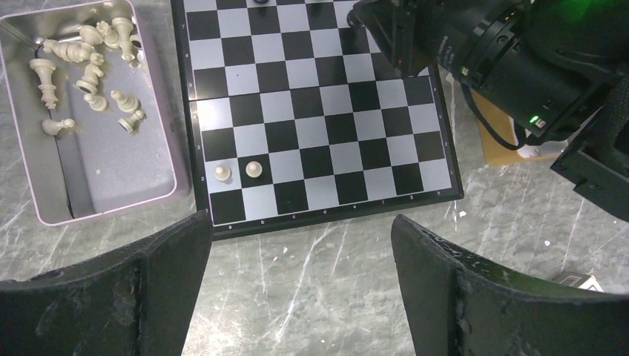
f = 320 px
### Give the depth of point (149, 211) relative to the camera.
~12.7 in

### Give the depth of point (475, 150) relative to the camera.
~14.8 in

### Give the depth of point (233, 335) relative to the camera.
~12.6 in

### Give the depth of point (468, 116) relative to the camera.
~15.0 in

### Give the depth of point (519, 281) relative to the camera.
~2.9 in

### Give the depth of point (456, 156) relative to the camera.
~14.7 in

